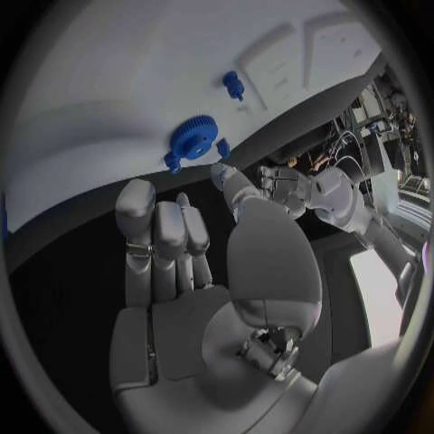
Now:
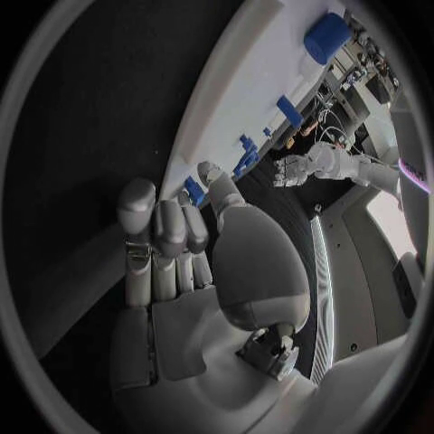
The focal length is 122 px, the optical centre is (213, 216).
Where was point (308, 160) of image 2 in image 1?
[314, 187]
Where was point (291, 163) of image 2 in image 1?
[286, 179]
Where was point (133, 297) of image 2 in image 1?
on the gripper
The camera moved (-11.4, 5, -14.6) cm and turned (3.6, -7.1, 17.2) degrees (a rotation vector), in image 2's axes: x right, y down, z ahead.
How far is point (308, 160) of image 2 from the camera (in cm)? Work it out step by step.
In image 1: (314, 187)
Lens distortion: too large to triangulate
Depth by eye ≈ 33.1 cm
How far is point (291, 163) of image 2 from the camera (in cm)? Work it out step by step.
In image 1: (286, 179)
Lens distortion: too large to triangulate
Depth by eye ≈ 37.1 cm
